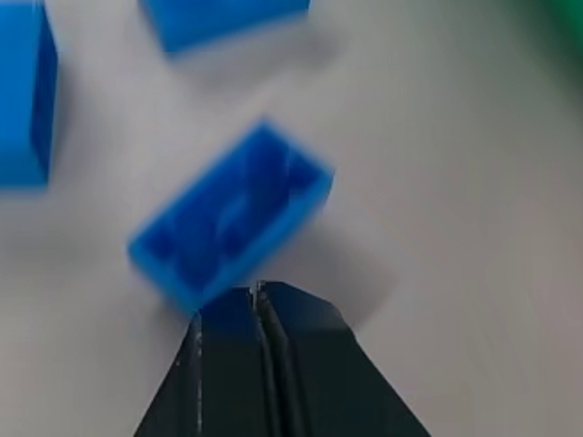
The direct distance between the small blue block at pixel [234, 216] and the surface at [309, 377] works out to 4.4 centimetres.
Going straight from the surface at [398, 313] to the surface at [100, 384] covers 4.8 centimetres.
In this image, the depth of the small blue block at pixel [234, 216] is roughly 11.0 centimetres.
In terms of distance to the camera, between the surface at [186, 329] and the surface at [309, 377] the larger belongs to the surface at [186, 329].
